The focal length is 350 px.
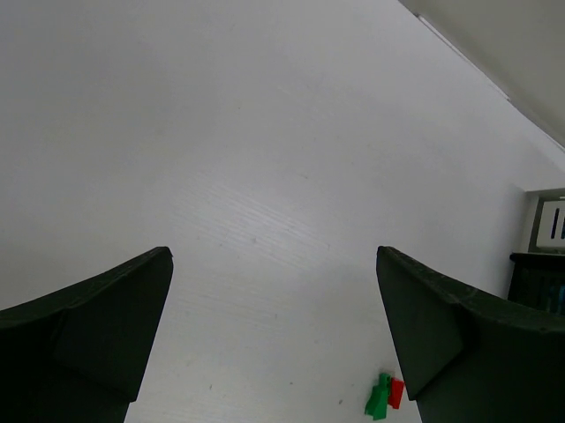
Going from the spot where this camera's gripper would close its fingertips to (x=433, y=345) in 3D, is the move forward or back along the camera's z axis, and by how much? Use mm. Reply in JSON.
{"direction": "back", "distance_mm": 55}

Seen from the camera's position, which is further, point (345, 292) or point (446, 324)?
point (345, 292)

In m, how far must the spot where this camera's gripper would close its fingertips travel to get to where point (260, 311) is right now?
0.21

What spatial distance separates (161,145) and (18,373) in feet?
0.85

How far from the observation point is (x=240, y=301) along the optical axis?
0.33 m

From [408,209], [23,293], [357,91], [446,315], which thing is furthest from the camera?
[408,209]

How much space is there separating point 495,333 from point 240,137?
301mm

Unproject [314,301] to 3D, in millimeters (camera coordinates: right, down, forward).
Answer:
(32, 91, 370)

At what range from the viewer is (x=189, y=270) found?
1.020ft

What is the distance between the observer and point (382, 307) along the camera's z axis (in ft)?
1.36

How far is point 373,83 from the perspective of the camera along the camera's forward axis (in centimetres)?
41.6

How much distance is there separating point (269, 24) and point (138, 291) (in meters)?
0.33

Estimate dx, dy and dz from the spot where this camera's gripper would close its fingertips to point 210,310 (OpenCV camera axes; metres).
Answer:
(-0.063, 0.071, 0.169)

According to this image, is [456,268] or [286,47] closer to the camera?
[286,47]

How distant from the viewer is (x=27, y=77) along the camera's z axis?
0.852 ft

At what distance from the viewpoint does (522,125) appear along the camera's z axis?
0.56m

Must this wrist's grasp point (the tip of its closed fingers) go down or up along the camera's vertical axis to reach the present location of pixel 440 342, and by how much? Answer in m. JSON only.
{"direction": "down", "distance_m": 0.017}

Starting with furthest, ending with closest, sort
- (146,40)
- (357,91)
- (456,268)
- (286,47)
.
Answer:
(456,268), (357,91), (286,47), (146,40)

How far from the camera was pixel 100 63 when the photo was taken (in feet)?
0.93

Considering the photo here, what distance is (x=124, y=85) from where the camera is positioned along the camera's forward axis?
29.0cm

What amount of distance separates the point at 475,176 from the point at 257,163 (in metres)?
0.34

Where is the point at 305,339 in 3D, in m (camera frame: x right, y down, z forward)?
(0.021, 0.130, 0.364)

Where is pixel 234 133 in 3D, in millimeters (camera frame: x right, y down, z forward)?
(-49, -80, 334)

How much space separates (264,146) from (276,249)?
10.5 cm

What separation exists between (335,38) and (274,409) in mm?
407

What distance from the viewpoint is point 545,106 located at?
57.4 cm
